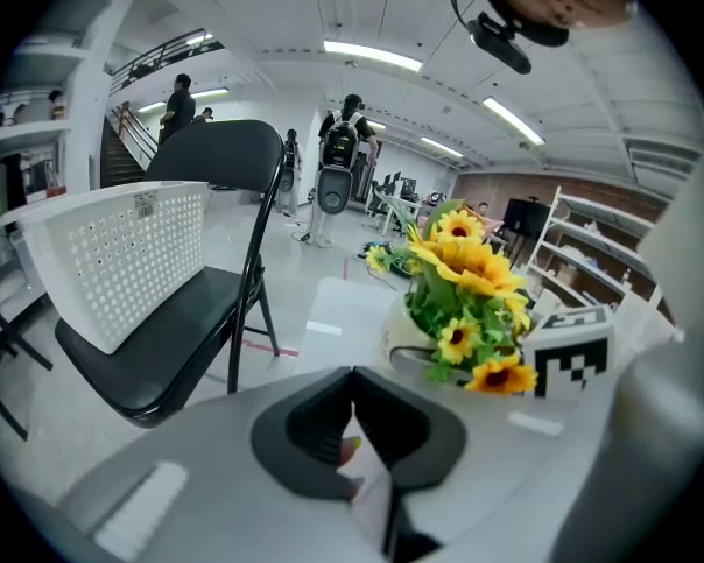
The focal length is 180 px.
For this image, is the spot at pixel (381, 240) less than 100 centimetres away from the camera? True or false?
false
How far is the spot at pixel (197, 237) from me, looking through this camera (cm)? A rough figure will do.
31 centimetres
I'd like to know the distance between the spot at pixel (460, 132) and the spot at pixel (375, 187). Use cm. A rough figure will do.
277 centimetres
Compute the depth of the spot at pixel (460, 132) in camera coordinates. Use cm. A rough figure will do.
303 centimetres
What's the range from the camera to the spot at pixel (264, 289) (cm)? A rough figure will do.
40 centimetres
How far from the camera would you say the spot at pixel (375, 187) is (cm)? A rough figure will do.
311 centimetres
